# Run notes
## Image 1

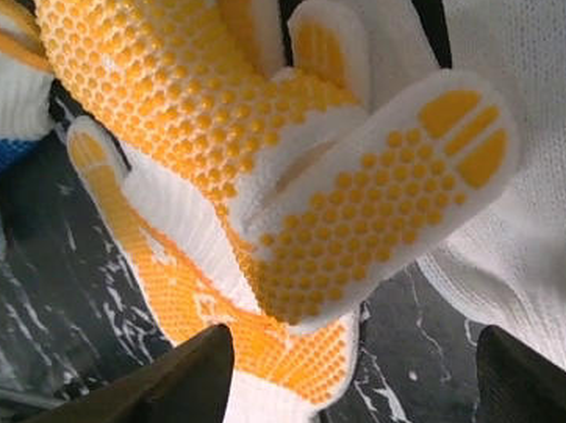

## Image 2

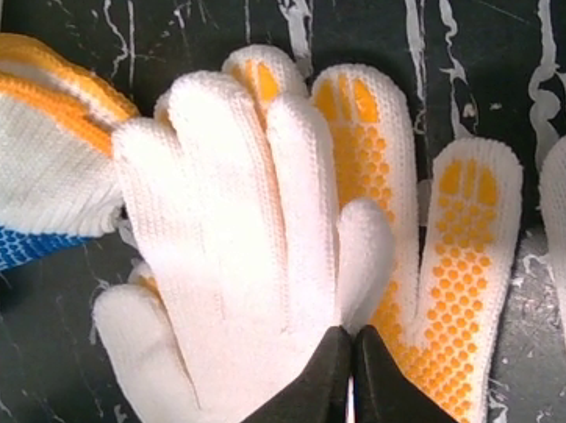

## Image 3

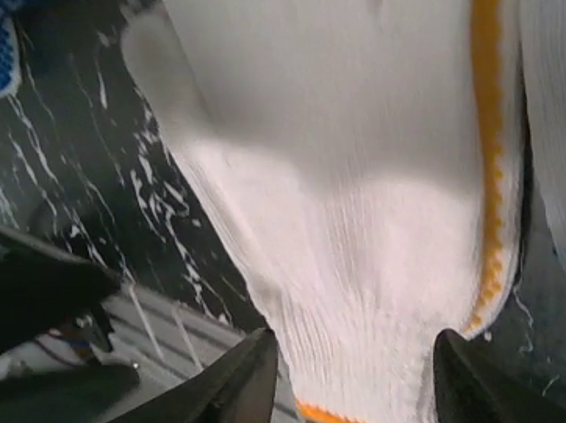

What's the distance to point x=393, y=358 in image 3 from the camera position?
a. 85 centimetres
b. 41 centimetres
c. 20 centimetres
c. 20 centimetres
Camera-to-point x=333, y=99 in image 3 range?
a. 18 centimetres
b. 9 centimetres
a. 18 centimetres
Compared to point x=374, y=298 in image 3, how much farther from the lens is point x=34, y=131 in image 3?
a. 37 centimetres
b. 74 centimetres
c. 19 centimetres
c. 19 centimetres
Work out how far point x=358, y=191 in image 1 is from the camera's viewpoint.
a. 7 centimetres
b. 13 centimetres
b. 13 centimetres
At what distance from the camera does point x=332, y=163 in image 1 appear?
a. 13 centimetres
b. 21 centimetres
a. 13 centimetres
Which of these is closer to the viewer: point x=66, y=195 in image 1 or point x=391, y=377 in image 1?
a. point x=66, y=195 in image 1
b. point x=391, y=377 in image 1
b. point x=391, y=377 in image 1
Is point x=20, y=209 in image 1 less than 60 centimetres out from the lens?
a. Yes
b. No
a. Yes
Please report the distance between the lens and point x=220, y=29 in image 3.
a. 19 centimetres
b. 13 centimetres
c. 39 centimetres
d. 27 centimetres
a. 19 centimetres
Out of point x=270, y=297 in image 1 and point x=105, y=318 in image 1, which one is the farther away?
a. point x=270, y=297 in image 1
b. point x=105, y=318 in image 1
b. point x=105, y=318 in image 1
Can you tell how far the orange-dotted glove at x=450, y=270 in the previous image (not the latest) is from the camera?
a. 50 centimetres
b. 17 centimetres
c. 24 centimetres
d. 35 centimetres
b. 17 centimetres
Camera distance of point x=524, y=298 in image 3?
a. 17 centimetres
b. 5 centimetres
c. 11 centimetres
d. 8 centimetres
a. 17 centimetres
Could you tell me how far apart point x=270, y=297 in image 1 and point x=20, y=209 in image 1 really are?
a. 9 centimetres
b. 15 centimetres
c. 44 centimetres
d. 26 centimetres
d. 26 centimetres
